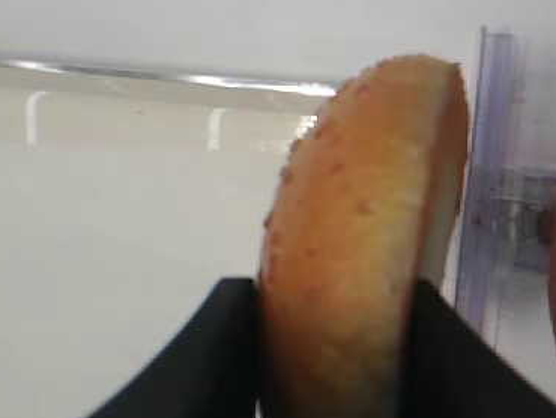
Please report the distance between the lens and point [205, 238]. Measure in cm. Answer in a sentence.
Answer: The estimated depth of point [205, 238] from the camera is 28.1 centimeters.
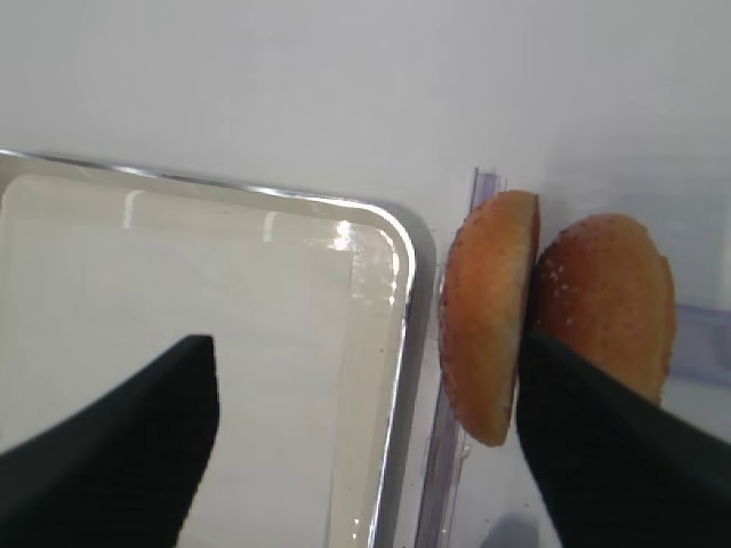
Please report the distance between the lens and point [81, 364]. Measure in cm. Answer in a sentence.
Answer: The estimated depth of point [81, 364] from the camera is 31.1 centimeters.
